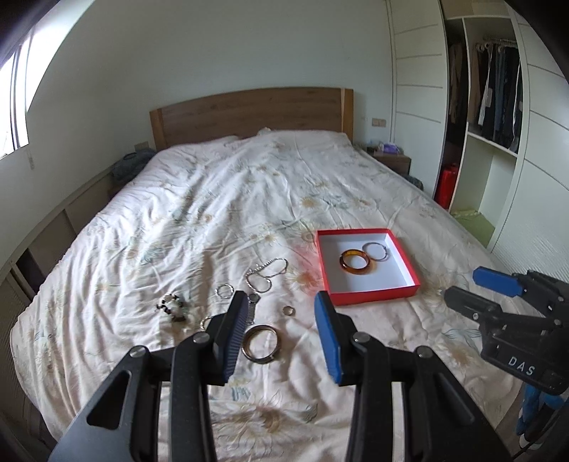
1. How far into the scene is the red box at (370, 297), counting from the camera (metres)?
~0.397m
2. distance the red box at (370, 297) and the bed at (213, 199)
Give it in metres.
~0.683m
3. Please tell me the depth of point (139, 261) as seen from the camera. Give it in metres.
~0.512m
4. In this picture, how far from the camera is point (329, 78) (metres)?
~1.559m
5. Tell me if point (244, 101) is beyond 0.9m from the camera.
Yep
